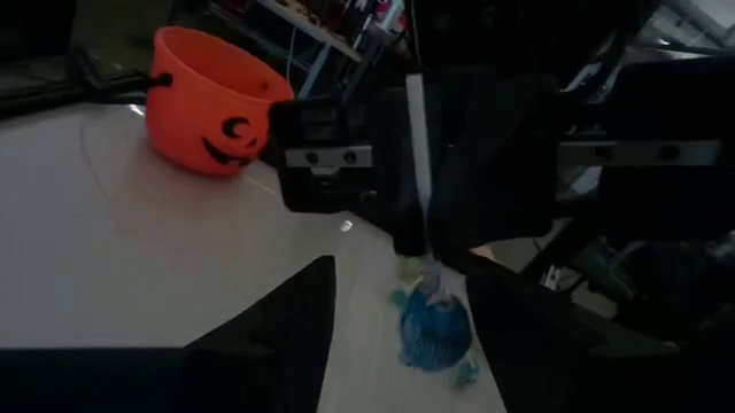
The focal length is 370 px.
Work out how far point column 171, row 36 is from the camera's viewpoint.
Answer:
Approximately 452 millimeters
Work out how far point column 350, row 180 is from the camera's viewpoint.
Answer:
Approximately 188 millimeters
Work out how far the blue-wrapped lollipop at column 435, row 327 is from the camera's viewpoint.
Answer:
Approximately 102 millimeters
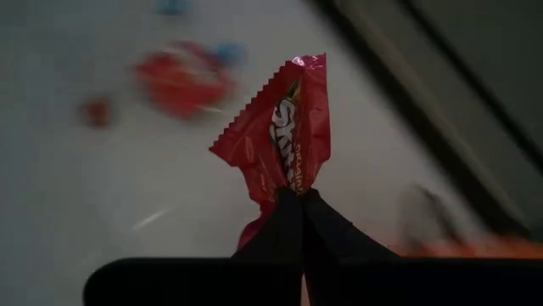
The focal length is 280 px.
Work out how far the red candy packet at column 282, row 142 is from the camera's viewpoint.
Answer:
Approximately 109 millimeters
Work out how far point column 171, row 87 is from the camera's viewpoint.
Answer:
Approximately 279 millimeters
Work out how far point column 35, row 93 is from the camera's viewpoint.
Answer:
Approximately 261 millimeters
